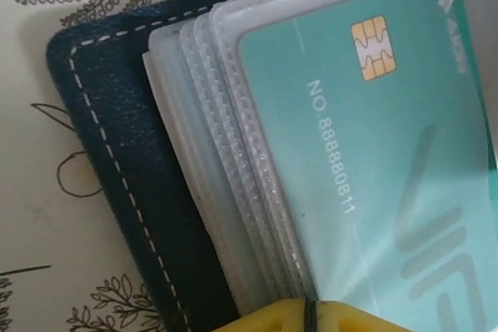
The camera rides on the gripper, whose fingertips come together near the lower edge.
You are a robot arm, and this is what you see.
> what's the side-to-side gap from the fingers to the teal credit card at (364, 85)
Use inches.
About 0.4 in to the right, I think.
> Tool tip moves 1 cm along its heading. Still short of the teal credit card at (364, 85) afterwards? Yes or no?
Yes
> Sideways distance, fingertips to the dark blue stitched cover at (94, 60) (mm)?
Just about 35 mm to the left.
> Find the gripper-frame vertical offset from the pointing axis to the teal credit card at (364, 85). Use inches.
The gripper's vertical error to the teal credit card at (364, 85), expressed in its own frame, is 1.6 in up.
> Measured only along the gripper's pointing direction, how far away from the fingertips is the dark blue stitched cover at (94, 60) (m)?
The dark blue stitched cover at (94, 60) is 0.007 m ahead.
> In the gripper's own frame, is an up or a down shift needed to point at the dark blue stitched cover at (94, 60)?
In the end effector's frame, pointing straight at the dark blue stitched cover at (94, 60) requires the gripper to move up.
